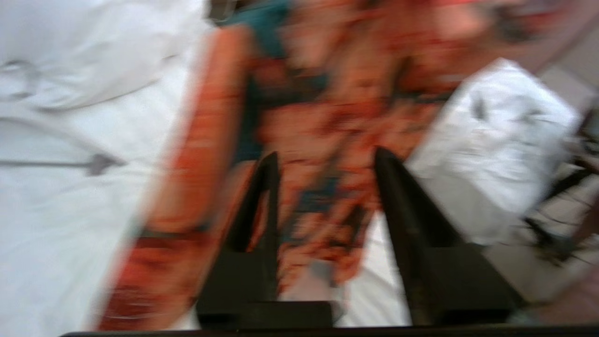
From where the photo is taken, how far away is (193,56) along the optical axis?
100.4 cm

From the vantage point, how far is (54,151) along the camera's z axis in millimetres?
690

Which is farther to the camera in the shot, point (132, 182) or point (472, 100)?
point (472, 100)

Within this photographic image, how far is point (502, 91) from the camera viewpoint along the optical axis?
133.6 cm

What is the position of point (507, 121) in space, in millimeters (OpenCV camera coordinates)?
(862, -210, 1241)

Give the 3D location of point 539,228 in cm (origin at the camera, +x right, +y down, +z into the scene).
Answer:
(144.0, 33.6, 179.7)

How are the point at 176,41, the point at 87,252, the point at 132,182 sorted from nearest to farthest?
the point at 87,252 → the point at 132,182 → the point at 176,41

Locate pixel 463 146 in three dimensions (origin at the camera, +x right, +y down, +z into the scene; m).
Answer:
(0.622, -0.097, 1.143)

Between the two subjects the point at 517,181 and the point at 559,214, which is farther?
the point at 559,214

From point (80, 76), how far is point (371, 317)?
887 mm

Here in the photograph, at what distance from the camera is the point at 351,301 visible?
0.67 m

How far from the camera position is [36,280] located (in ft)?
1.77

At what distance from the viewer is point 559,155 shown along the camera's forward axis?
1.31m

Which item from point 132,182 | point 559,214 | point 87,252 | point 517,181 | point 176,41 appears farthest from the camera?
point 559,214

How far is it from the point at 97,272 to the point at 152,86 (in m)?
0.55

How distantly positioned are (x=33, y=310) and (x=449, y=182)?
1.25m

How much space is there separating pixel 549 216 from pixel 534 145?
3.362 feet

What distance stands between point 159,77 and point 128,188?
1.301 ft

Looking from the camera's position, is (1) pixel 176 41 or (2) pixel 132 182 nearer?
(2) pixel 132 182

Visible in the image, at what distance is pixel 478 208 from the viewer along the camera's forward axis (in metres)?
1.14

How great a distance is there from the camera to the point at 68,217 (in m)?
0.62

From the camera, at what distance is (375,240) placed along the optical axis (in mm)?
768

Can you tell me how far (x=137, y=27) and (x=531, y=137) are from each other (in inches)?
61.53
